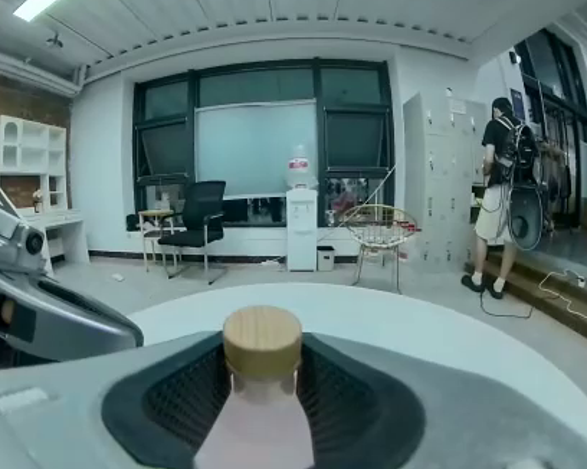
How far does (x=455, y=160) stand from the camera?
1.979 metres

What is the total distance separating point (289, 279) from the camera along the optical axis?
6.931ft

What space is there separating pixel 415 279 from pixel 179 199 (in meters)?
3.088

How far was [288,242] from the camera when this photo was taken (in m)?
2.247

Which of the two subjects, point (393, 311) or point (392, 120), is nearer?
point (393, 311)

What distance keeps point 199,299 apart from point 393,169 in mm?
2896

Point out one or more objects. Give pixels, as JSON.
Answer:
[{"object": "black office chair", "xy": [192, 229]}, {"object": "pale pink bottle-shaped container", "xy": [256, 432]}, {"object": "white water dispenser", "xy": [302, 223]}, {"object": "person", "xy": [498, 209]}, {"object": "round light-wood cap", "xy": [262, 347]}]

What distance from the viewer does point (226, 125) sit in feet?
8.689

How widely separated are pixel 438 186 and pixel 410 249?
0.704m

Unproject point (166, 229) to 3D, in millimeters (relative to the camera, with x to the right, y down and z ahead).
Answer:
(-1597, -55, 2460)

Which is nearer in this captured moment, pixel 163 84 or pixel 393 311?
pixel 393 311

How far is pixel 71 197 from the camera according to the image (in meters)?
2.332

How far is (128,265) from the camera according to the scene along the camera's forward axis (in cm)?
232.7

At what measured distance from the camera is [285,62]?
2.463 meters

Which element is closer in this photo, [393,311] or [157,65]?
[393,311]

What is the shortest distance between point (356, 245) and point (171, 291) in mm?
2048

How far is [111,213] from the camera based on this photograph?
8.057 ft

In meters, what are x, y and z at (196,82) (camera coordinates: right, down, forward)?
(-1.333, -2.171, 2.504)
